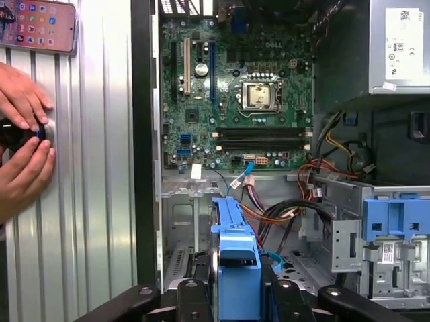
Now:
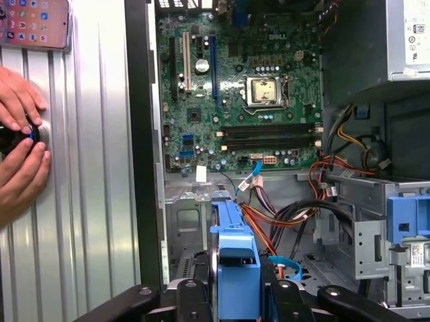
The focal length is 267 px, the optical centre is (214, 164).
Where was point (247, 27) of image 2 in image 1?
[245, 34]
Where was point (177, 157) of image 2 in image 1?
[174, 155]
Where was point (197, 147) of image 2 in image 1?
[194, 146]
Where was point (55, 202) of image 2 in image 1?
[59, 197]
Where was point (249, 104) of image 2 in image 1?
[244, 108]
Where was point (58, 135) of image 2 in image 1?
[63, 133]
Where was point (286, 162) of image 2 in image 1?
[277, 163]
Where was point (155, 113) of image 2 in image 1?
[155, 115]
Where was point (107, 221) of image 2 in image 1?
[107, 212]
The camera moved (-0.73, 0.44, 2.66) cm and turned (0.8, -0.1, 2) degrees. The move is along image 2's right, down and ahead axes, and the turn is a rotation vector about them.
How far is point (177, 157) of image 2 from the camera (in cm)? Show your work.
Same point in image 1: (174, 155)
Lens distortion: small
Corrected for the turn = (174, 155) rotated by (-0.8, 0.1, -2) degrees = (174, 160)
Shift in x = 174 - 177 = -3 px, too small to triangulate
Depth by eye ~ 40.1 cm
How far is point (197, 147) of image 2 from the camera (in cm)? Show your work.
Same point in image 1: (194, 146)
Lens distortion: small
Corrected for the turn = (194, 146) rotated by (-0.8, 0.1, -2) degrees = (194, 150)
Shift in x = 194 - 197 = -3 px, too small to triangulate
Depth by eye ~ 40.2 cm
